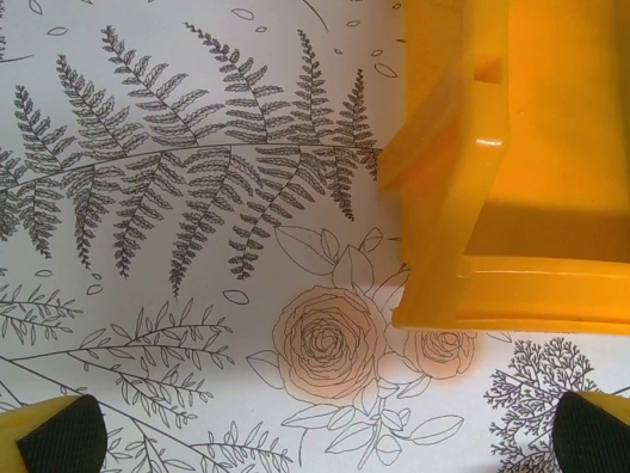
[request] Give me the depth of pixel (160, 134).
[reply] 16.8cm
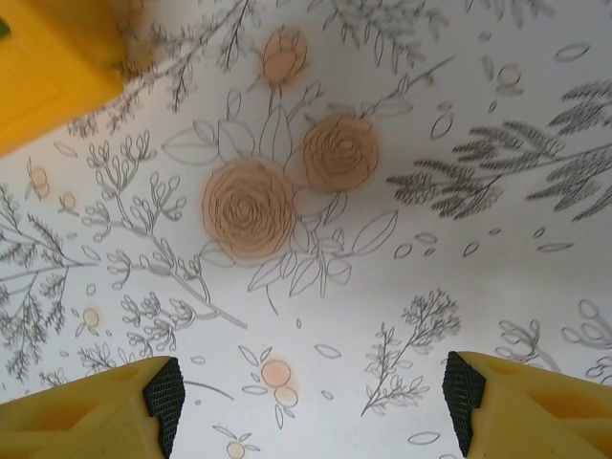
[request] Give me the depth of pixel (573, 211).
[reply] 11.1cm
